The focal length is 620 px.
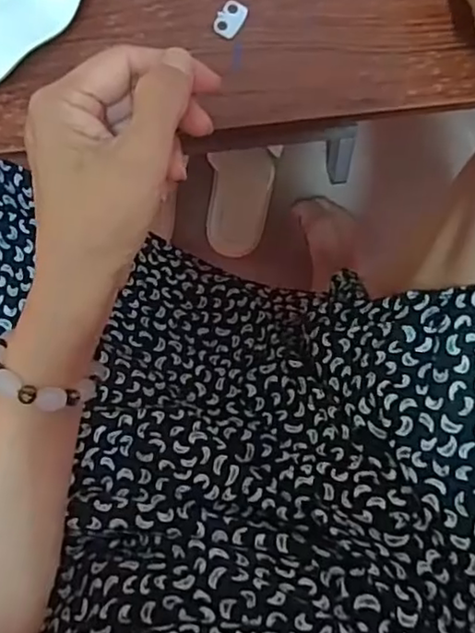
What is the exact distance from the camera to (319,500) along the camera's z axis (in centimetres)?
43.0

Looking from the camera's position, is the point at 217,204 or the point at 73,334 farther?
the point at 217,204

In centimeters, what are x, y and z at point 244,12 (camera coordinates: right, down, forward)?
(0.4, -15.6, 30.3)

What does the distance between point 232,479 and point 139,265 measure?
8.49 inches

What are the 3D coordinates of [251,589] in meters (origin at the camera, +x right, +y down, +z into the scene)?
(0.005, 0.150, 0.369)

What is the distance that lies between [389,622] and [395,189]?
0.62 meters

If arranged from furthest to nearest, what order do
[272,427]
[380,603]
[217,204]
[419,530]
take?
[217,204], [272,427], [419,530], [380,603]

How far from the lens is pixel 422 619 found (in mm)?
374

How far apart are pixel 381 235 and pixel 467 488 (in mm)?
435

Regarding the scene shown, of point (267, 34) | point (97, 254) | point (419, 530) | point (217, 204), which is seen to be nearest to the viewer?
point (97, 254)

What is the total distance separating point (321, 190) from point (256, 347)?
0.38 m

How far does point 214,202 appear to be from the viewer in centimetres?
80.9

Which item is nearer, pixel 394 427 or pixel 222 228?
pixel 394 427

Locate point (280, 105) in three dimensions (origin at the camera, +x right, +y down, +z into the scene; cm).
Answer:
(2.2, -10.9, 31.1)

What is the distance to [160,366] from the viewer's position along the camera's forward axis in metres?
0.51

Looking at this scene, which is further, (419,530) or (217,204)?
(217,204)

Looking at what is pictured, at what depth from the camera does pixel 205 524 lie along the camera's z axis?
1.307 ft

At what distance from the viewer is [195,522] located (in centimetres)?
39.8

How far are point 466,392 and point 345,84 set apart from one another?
215 mm

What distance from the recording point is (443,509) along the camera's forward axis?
1.353 ft

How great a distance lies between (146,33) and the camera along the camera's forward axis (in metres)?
0.31

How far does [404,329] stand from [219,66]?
0.769 feet

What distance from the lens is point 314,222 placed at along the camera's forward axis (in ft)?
2.62
